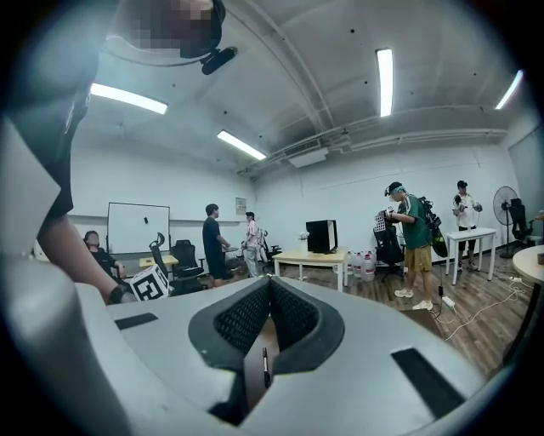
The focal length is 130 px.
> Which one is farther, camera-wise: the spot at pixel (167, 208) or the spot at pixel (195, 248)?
spot at pixel (195, 248)
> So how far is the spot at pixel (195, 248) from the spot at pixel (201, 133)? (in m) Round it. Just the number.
2.7
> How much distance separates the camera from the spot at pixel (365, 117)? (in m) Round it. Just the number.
2.2
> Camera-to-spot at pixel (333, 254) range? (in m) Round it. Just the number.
1.7
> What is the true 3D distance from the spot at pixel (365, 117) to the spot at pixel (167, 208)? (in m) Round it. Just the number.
4.9
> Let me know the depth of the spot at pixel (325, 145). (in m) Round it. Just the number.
2.7
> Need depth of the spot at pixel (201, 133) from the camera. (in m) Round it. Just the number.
2.5
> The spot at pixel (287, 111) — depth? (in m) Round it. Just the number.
2.2
